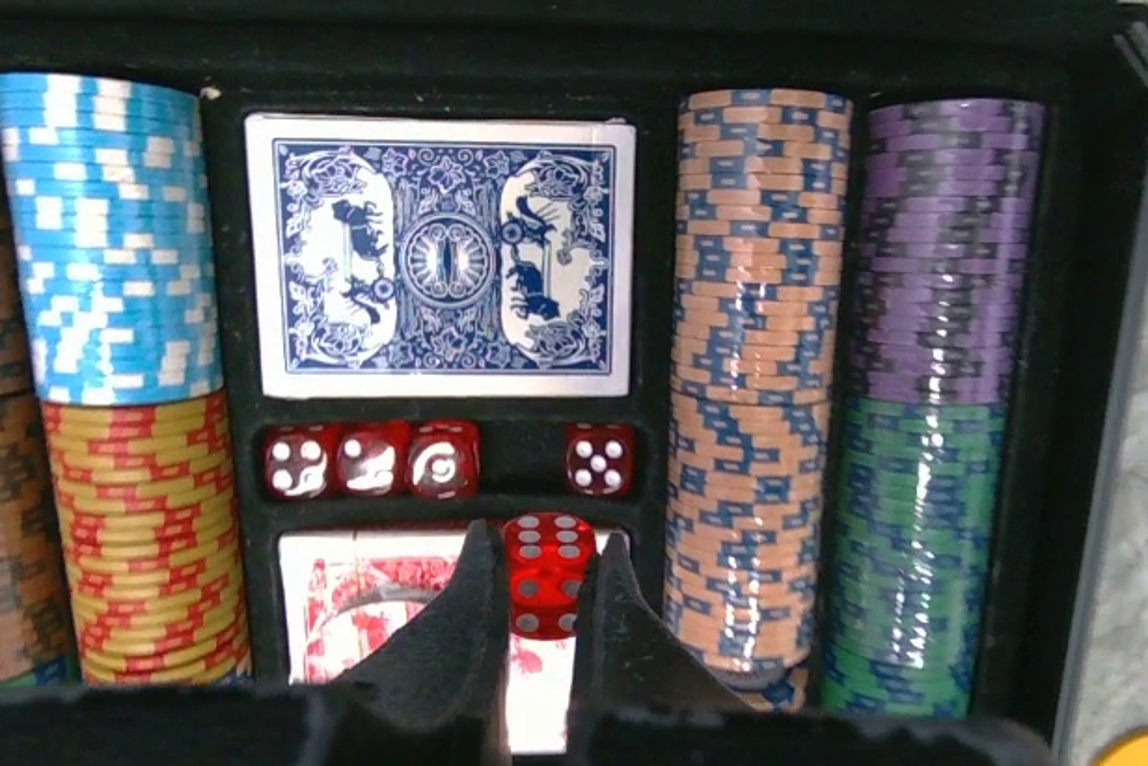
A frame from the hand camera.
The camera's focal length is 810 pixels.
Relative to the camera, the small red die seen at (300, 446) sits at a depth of 20.2cm.
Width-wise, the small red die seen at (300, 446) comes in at 1.7cm.
